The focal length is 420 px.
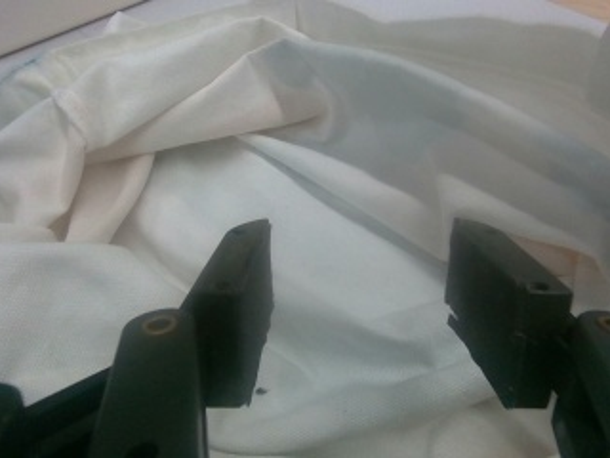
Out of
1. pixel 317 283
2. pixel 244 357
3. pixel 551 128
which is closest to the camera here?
pixel 244 357

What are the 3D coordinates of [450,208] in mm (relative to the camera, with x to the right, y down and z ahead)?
(60, -8, 168)

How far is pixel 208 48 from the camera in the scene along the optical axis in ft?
0.682

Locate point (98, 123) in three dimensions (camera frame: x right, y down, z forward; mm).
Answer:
(-94, -48, 192)

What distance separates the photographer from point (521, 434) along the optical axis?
0.444ft

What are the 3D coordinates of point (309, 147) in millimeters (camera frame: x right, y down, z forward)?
(3, -43, 222)

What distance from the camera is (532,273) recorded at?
7.1 centimetres

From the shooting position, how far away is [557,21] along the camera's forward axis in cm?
13.2

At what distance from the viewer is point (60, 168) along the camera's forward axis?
18.9 centimetres

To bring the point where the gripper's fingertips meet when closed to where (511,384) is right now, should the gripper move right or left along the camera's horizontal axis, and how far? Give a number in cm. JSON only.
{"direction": "right", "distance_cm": 2.2}

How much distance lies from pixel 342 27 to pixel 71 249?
153 mm

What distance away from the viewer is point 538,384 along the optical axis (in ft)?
0.223

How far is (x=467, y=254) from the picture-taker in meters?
0.085

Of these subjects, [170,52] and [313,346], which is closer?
[313,346]

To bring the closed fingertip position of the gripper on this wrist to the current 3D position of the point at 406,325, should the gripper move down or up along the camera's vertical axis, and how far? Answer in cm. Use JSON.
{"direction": "down", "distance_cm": 2.9}

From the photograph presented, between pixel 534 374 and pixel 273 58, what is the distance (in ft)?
0.632

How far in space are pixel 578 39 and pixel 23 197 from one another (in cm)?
21.9

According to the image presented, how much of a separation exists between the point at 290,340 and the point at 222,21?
0.163 m

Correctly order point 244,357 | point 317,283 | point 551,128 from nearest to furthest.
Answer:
point 244,357 < point 551,128 < point 317,283

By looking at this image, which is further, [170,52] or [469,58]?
[170,52]

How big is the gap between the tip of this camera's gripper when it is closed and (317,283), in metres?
0.069

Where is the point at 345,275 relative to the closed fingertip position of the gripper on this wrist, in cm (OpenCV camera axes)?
(0.4, 1.4, 7.0)

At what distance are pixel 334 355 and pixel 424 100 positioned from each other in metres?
0.109

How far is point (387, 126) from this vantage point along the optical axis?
0.196 meters

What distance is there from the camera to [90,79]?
0.190 metres

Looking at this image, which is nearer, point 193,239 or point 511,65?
point 511,65

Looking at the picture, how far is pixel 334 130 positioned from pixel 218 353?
0.155m
